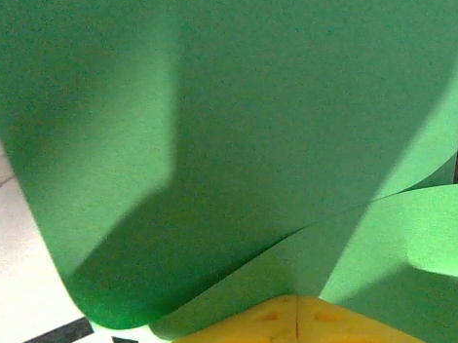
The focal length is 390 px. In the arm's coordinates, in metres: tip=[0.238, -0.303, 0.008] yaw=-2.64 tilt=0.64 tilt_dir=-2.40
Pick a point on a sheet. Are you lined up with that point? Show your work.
Sheet: pixel (229, 85)
Where the gripper would land if lowered straight down: (290, 314)
Offset right in the picture ~ -0.014 m
Offset up in the picture ~ 0.056 m
Picture right, in the arm's axes = (cos(yaw), sin(yaw)) = (cos(-2.64), sin(-2.64)) = (-0.877, -0.481)
Picture up, in the arm's axes = (-sin(yaw), cos(yaw)) = (0.481, -0.877)
Move = offset right * picture right + offset up * picture up = -0.014 * (-0.877, -0.481) + 0.056 * (0.481, -0.877) = (0.039, -0.042) m
New position = tip + move = (0.238, -0.303) + (0.039, -0.042) = (0.277, -0.345) m
Distance to move = sqrt(0.039**2 + (-0.042)**2) = 0.057 m
Lined up (within 0.02 m)? 0.057 >= 0.02, so no
